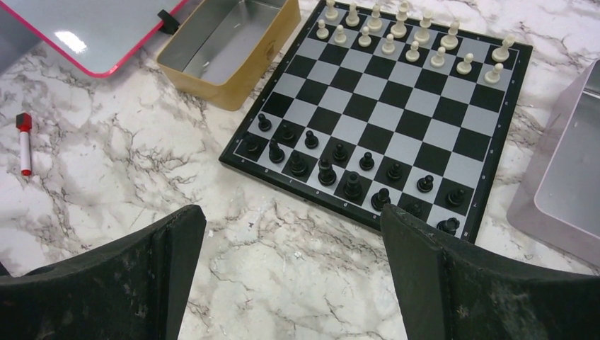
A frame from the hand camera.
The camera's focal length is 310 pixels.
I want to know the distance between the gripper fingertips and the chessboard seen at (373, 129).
22.6cm.
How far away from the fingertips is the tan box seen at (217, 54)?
37.4cm.
